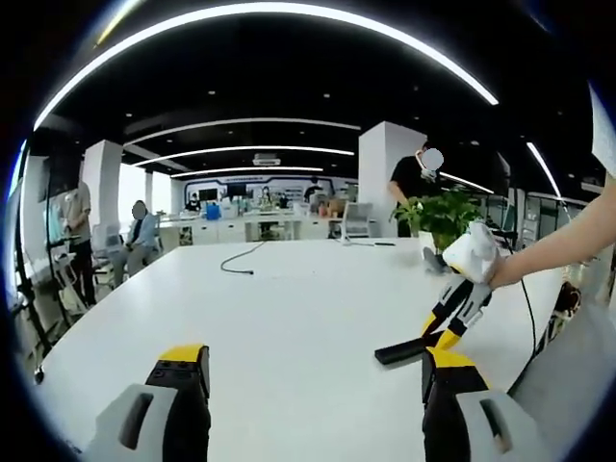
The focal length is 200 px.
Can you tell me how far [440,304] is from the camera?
11.30 inches

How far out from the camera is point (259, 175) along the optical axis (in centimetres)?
483.3

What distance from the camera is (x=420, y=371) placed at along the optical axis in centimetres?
22.7

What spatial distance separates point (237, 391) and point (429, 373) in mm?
230

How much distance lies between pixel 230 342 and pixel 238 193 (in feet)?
16.776

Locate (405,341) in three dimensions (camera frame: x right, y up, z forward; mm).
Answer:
(150, -158, 301)

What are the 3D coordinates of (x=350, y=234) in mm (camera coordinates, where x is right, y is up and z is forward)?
(457, 200, 2824)

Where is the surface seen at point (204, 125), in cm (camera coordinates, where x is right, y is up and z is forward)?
(-201.1, 218.0, 270.8)

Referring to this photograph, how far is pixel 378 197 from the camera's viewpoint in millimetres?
3107

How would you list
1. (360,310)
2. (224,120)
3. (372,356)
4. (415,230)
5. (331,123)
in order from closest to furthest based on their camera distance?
(372,356) < (360,310) < (415,230) < (224,120) < (331,123)

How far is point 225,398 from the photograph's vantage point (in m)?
0.180

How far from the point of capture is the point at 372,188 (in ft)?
10.858

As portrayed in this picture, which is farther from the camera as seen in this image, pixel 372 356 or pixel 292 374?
pixel 372 356

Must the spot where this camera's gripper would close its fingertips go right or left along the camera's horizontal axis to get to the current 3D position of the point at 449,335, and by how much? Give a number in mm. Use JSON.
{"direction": "right", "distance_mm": 200}

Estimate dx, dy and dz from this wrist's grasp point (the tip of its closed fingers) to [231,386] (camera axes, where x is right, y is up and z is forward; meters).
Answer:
(-0.110, -0.128, 0.079)

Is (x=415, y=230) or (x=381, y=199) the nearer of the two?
(x=415, y=230)

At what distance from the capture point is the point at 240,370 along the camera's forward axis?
0.235m

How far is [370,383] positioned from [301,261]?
57.7cm

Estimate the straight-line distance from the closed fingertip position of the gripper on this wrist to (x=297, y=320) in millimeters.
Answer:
267

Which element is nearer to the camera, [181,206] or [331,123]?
[331,123]

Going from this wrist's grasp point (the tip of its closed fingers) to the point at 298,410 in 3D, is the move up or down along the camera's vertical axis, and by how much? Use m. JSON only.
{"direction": "down", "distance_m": 0.134}

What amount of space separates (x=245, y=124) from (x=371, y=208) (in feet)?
9.120

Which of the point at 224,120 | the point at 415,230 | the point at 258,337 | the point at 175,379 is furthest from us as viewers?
the point at 224,120

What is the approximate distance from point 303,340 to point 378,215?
3.003m

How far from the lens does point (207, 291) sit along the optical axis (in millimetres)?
476

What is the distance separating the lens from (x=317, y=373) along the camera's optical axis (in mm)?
241

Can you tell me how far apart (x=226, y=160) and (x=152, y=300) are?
5324 millimetres
